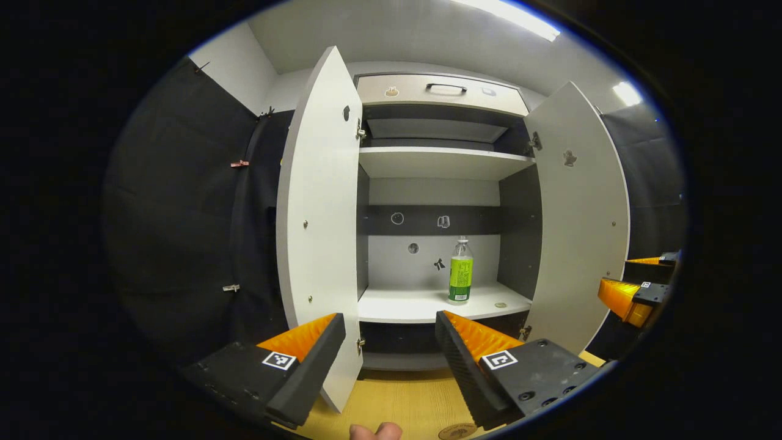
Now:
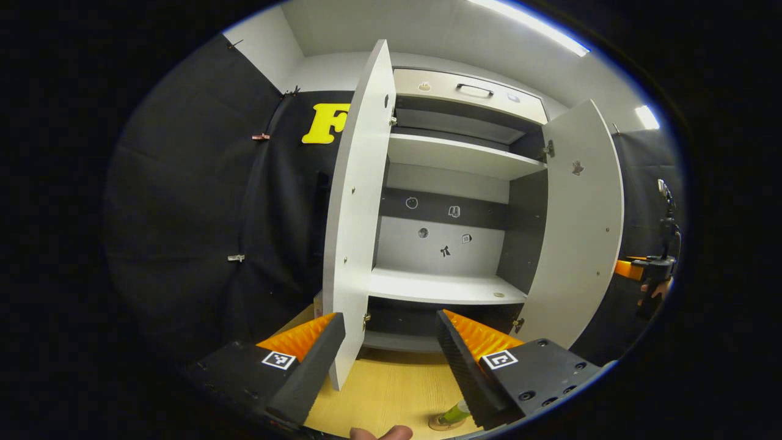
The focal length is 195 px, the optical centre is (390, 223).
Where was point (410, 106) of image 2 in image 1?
[381, 116]
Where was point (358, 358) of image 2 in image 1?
[359, 378]
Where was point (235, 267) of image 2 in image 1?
[231, 297]
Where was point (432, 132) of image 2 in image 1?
[409, 140]
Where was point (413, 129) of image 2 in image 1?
[389, 140]
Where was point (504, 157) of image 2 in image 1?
[487, 157]
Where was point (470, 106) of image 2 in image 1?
[443, 106]
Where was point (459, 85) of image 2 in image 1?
[429, 86]
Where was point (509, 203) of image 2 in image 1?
[501, 205]
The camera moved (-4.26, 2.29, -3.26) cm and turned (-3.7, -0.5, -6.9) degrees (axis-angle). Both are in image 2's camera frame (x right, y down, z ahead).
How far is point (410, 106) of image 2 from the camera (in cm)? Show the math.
Match in image 1: (381, 116)
Lens distortion: too large to triangulate
Estimated depth ≈ 51.4 cm
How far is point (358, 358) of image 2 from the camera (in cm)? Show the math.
Match in image 1: (359, 378)
Lens distortion: too large to triangulate
Estimated depth ≈ 50.3 cm
